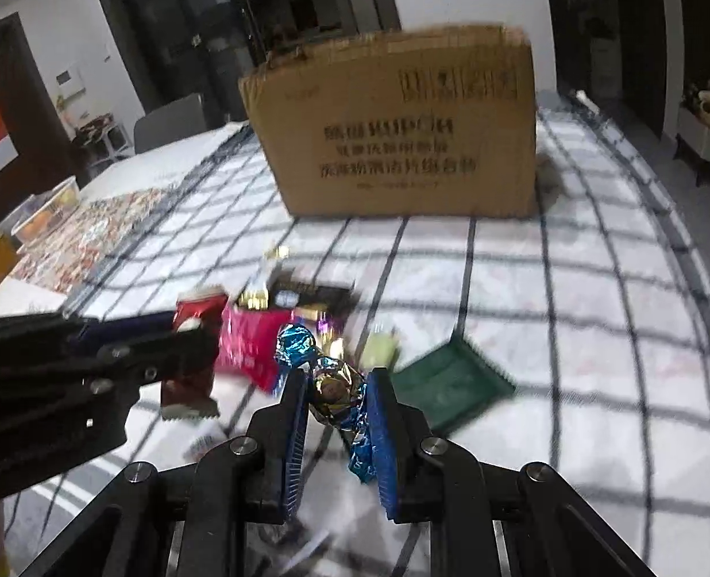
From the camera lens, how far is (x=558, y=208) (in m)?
0.272

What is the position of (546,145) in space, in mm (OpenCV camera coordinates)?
(234, -171, 359)

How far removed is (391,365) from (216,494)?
0.156 metres

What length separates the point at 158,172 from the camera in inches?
26.36

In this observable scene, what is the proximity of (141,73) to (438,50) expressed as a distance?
7.131ft

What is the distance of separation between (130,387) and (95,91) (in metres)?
2.582

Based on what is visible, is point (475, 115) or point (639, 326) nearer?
point (639, 326)

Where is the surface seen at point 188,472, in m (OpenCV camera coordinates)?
(-0.038, 0.043, 0.068)

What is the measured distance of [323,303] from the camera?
24.3 centimetres

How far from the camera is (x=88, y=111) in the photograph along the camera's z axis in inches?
65.59

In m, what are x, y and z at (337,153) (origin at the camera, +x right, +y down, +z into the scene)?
(-0.014, -0.110, 0.275)

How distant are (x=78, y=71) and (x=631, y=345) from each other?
2.823m

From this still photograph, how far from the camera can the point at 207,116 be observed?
82.7cm

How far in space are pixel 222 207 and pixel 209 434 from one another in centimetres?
31.4

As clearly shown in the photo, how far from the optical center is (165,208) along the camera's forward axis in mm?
482

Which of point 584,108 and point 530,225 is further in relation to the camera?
point 584,108

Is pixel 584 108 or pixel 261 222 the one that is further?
pixel 584 108

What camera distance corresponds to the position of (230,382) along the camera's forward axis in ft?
0.730

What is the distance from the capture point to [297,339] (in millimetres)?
132

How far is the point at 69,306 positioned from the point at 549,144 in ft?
2.108

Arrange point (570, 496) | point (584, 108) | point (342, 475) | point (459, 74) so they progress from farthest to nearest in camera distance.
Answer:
point (584, 108) > point (459, 74) > point (342, 475) > point (570, 496)

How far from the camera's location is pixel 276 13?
2.934m

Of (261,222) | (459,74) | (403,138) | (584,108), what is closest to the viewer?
(459,74)
